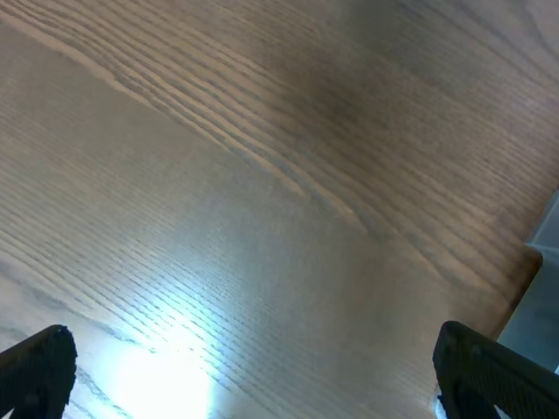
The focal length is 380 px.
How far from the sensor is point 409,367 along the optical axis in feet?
1.12

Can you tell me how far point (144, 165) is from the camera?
325 millimetres

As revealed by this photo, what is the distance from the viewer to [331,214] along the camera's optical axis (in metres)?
0.34

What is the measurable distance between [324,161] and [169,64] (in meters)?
0.16

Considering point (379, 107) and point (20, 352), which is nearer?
point (20, 352)

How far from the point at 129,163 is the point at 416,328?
0.29 meters

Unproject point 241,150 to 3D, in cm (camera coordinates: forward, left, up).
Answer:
(33.3, 3.4, 5.2)

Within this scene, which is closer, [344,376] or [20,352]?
[20,352]

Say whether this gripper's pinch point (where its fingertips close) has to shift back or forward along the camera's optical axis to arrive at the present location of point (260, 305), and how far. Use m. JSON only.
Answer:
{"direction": "forward", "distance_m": 0.237}

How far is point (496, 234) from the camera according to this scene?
35.1 centimetres

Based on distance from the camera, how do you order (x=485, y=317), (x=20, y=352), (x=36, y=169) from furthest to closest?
1. (x=485, y=317)
2. (x=36, y=169)
3. (x=20, y=352)

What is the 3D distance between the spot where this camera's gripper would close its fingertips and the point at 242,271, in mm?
238

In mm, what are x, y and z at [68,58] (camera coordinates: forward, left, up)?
(321, 190, 135)

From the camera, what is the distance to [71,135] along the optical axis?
320 mm

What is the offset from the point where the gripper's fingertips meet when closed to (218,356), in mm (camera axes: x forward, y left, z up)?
(233, 45, -95)

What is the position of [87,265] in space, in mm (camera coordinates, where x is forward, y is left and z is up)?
(319, 169, -50)

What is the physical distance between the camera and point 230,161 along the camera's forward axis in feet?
1.09

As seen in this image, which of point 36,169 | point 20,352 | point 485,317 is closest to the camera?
point 20,352

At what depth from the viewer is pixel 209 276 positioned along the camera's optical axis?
12.91 inches

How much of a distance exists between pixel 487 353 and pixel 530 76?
0.36m

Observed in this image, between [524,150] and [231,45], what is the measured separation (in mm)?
277

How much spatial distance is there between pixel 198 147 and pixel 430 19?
9.32 inches

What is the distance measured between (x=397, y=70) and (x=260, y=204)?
0.17 m

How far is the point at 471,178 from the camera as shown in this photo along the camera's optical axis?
1.147 ft

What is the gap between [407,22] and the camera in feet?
1.14

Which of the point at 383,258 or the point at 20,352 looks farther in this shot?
the point at 383,258

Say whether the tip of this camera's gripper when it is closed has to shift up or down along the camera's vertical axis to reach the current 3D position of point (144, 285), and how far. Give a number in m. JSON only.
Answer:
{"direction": "down", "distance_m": 0.033}
